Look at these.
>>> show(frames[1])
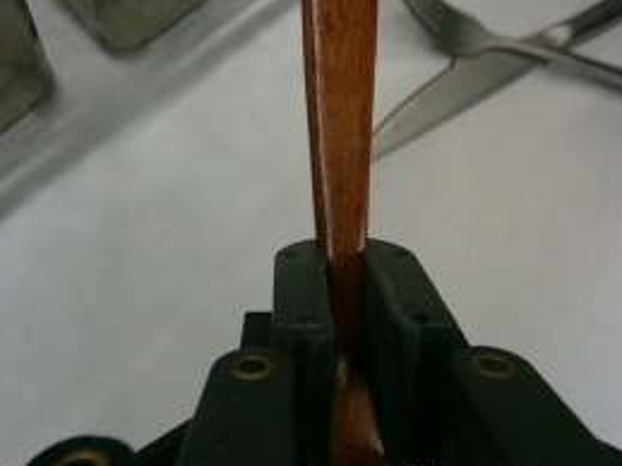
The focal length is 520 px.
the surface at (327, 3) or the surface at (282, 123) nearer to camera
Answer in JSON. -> {"estimate": "surface at (327, 3)"}
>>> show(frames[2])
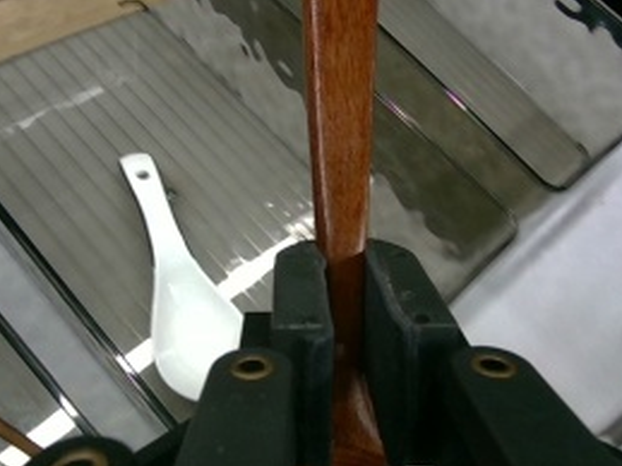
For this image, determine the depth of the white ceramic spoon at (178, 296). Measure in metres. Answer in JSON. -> {"estimate_m": 0.225}
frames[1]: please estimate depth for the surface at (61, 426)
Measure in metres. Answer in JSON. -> {"estimate_m": 0.151}
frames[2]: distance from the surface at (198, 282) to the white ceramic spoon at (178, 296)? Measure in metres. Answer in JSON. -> {"estimate_m": 0.011}
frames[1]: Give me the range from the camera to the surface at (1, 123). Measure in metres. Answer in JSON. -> {"estimate_m": 0.167}
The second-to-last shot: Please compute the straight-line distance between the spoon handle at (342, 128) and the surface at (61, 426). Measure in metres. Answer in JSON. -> {"estimate_m": 0.127}
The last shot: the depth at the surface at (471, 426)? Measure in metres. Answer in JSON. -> {"estimate_m": 0.061}
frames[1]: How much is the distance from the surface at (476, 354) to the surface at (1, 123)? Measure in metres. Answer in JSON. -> {"estimate_m": 0.165}
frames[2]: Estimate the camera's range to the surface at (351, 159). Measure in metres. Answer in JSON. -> {"estimate_m": 0.088}
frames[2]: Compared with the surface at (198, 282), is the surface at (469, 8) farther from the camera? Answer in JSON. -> {"estimate": true}
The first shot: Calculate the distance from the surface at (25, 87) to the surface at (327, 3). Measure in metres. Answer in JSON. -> {"estimate_m": 0.122}
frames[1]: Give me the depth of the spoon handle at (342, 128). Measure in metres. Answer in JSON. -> {"estimate_m": 0.086}
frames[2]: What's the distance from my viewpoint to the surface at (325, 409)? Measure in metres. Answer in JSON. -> {"estimate_m": 0.074}
